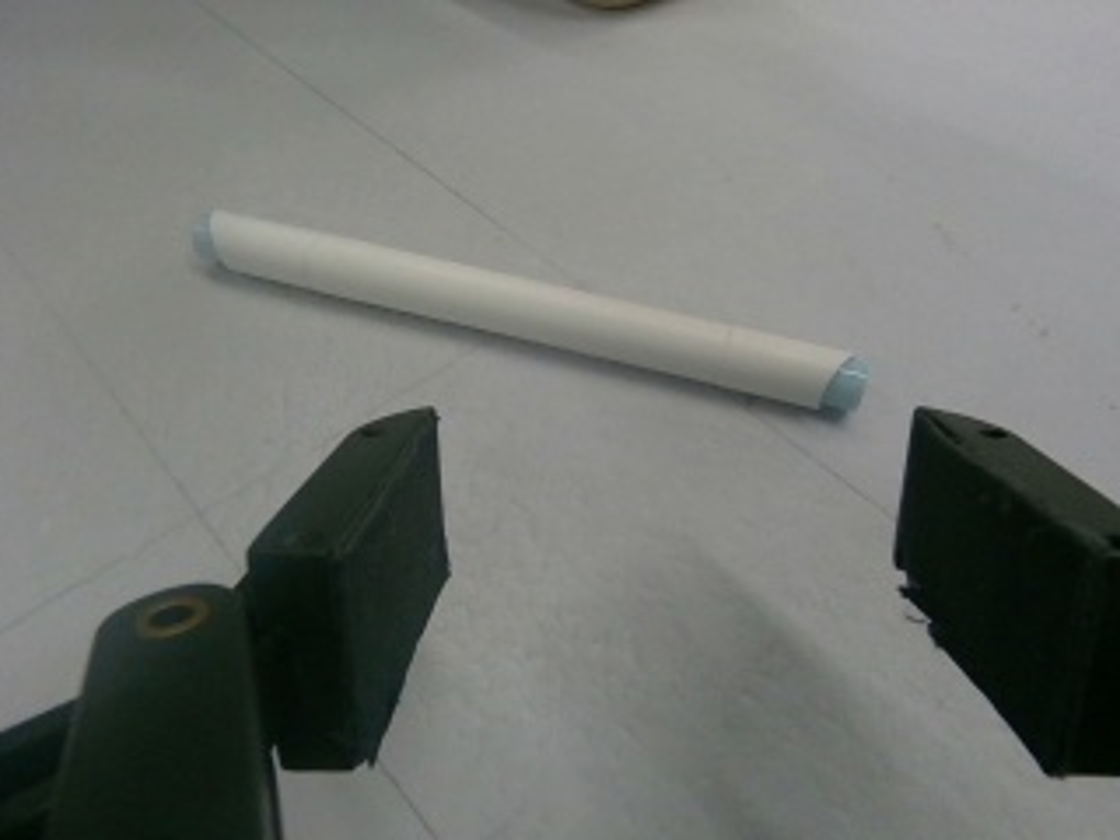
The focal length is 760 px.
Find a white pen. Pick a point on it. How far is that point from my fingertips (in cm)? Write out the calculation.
Where the fingertips would meet: at (664, 463), depth ≈ 11.2 cm
White pen: at (530, 313), depth ≈ 15.9 cm
Forward = object depth − fingertip depth = 15.9 − 11.2 = 4.7 cm
Right of the fingertips ≈ -2.4 cm
Down from the fingertips ≈ -2.9 cm
Total distance = √(forward² + right² + down²) = √(4.7² + (-2.4)² + (-2.9)²) = 6.0 cm
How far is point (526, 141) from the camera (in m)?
0.214
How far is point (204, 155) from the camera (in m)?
0.202
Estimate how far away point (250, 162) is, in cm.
20.1
